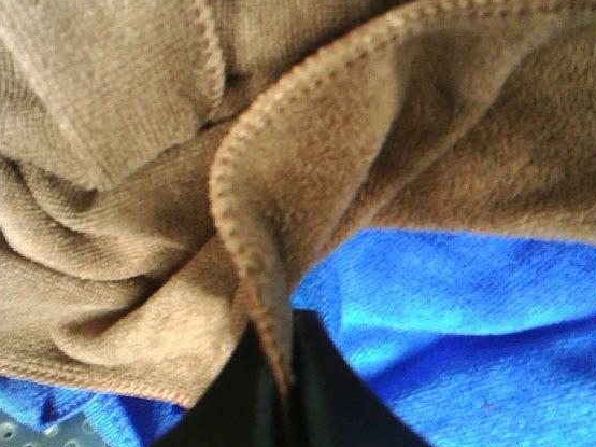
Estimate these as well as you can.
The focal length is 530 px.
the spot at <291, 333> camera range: 4.1 inches
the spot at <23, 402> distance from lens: 7.3 inches
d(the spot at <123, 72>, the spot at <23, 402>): 5.5 inches
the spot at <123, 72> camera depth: 4.0 inches
